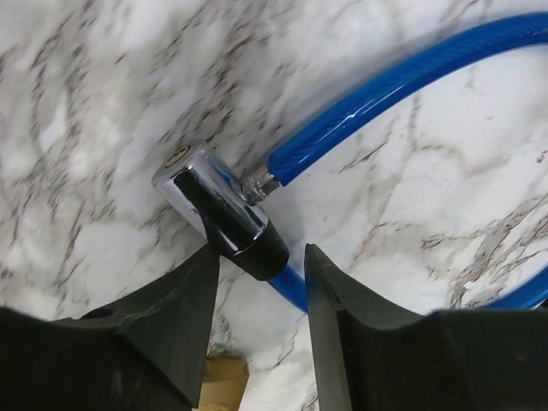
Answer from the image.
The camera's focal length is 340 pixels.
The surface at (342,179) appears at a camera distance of 150 millimetres.
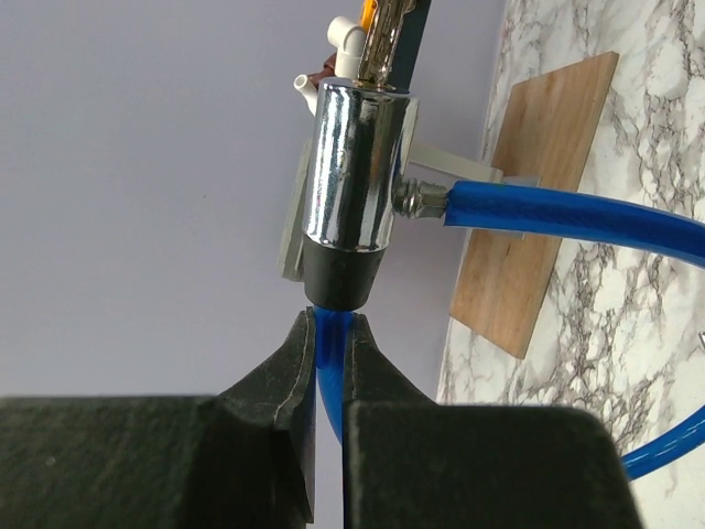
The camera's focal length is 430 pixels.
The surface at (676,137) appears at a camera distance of 473 millimetres.
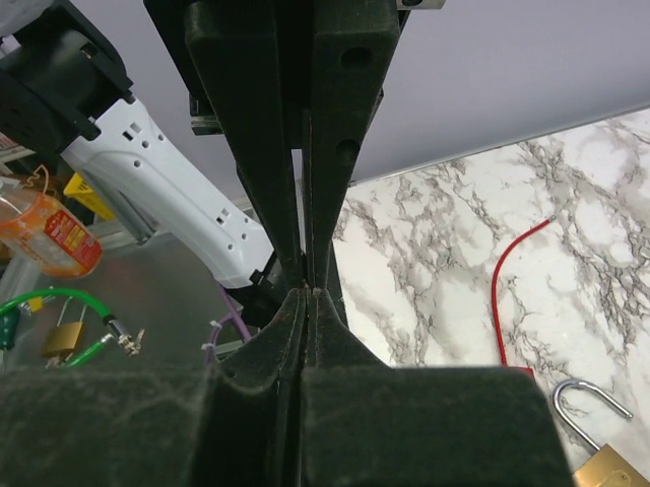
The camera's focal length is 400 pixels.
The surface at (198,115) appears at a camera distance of 171 millimetres.
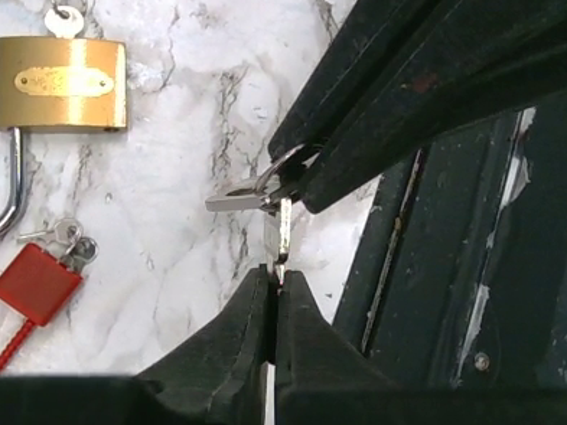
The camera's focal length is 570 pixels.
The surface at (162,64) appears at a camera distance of 340 millimetres.
